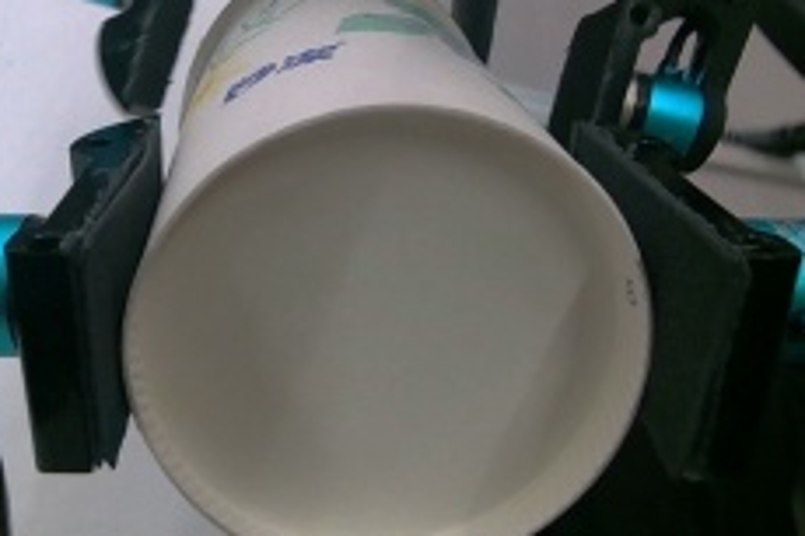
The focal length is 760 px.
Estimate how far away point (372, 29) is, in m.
0.096
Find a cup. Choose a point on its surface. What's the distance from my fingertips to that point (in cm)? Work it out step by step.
Where the fingertips would meet: pixel (362, 217), depth ≈ 11.4 cm
Cup: pixel (386, 327), depth ≈ 7.7 cm
Ahead = object depth − fingertip depth = 7.7 − 11.4 = -3.7 cm
Right of the fingertips ≈ -0.1 cm
Down from the fingertips ≈ 0.9 cm
Straight-line distance = √(ahead² + right² + down²) = √((-3.7)² + (-0.1)² + 0.9²) = 3.8 cm
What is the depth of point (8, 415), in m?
0.203
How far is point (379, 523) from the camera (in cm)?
8.3
